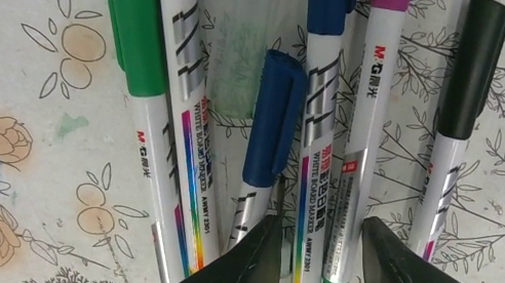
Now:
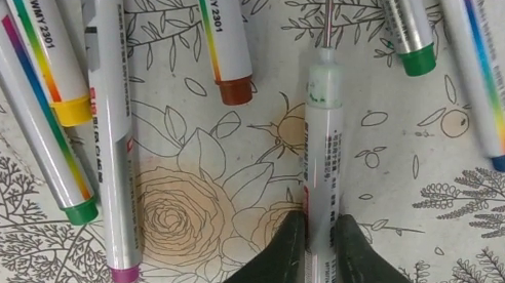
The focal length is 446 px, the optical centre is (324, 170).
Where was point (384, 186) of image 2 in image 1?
out of view
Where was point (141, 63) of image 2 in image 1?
hidden
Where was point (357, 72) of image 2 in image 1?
hidden
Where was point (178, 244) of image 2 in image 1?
out of view
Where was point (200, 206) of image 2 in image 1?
out of view
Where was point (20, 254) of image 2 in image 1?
out of view
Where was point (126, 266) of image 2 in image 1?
out of view
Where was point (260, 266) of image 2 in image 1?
on the gripper
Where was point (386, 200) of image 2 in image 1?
out of view
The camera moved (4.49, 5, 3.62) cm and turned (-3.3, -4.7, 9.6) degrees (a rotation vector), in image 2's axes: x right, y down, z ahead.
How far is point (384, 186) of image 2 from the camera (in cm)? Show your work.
Same point in image 1: out of view, so can't triangulate
Depth: about 14.8 cm
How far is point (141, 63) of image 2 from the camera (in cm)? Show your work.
Same point in image 1: hidden, so can't triangulate
Depth: about 12.8 cm
